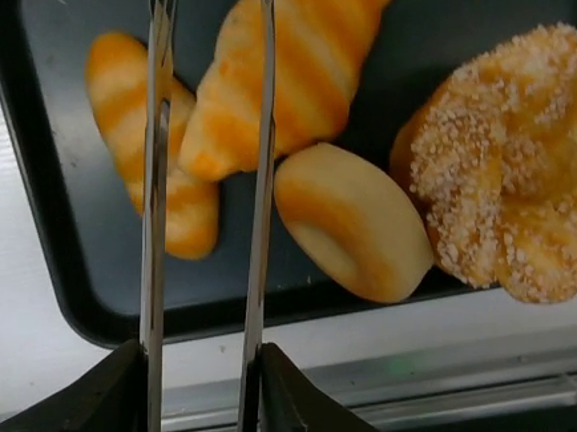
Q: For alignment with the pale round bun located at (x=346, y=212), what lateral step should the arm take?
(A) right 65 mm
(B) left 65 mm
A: A
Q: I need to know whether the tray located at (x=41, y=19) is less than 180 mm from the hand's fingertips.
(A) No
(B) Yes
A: A
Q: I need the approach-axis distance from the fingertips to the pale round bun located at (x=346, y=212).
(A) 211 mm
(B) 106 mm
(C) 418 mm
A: B
